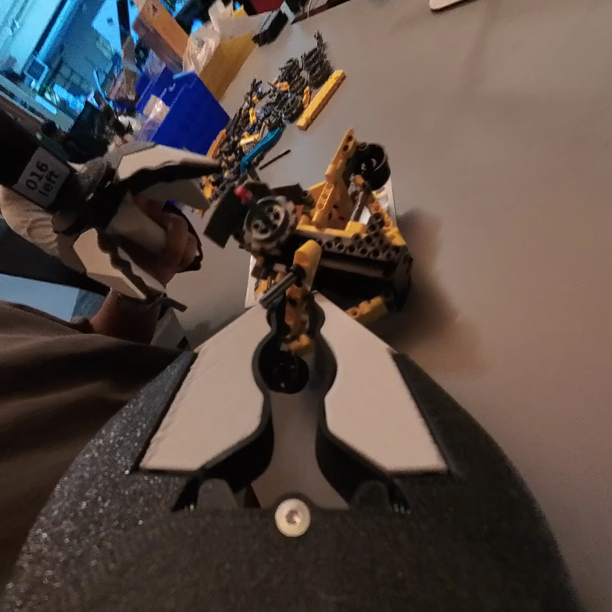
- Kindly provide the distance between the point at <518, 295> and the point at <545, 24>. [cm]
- 24.3cm
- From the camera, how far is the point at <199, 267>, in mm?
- 349mm
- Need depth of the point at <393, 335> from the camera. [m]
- 0.231m
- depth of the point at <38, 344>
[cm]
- 26.1cm
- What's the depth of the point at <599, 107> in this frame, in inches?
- 8.3in
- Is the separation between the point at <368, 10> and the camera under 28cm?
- No
